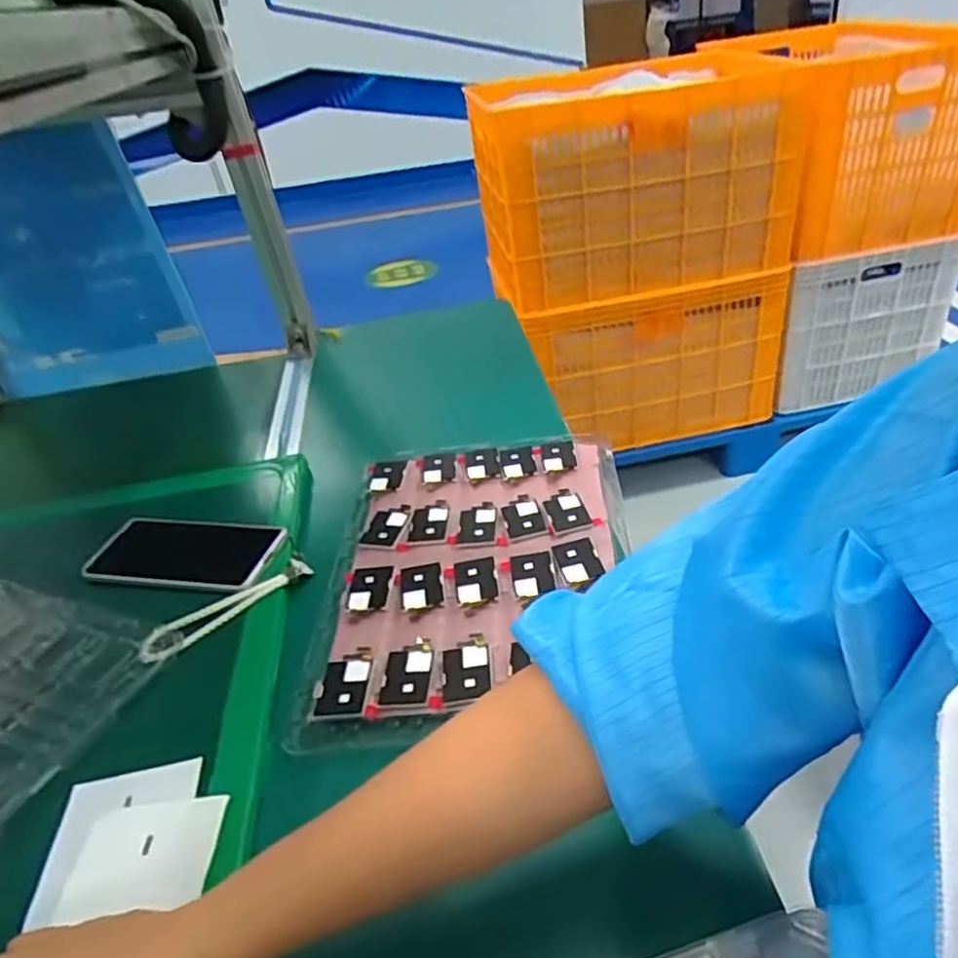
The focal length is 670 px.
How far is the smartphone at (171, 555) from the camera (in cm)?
60.0
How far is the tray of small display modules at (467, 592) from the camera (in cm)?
58.4
